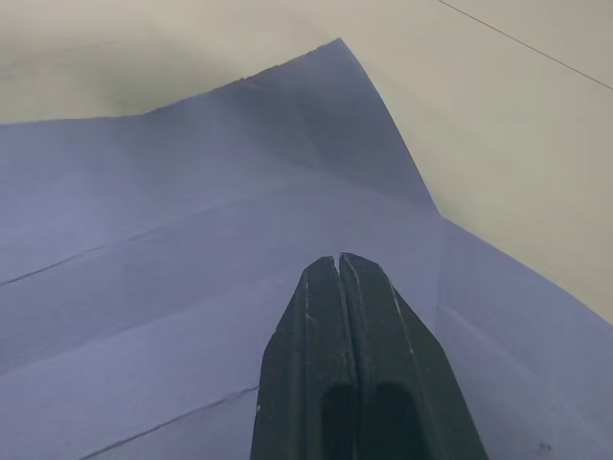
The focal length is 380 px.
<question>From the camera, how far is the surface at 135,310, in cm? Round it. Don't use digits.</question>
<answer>Ten centimetres.</answer>
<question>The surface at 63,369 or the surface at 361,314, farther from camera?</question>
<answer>The surface at 63,369.</answer>
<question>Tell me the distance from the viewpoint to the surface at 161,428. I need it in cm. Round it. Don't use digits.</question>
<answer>Eight centimetres.</answer>
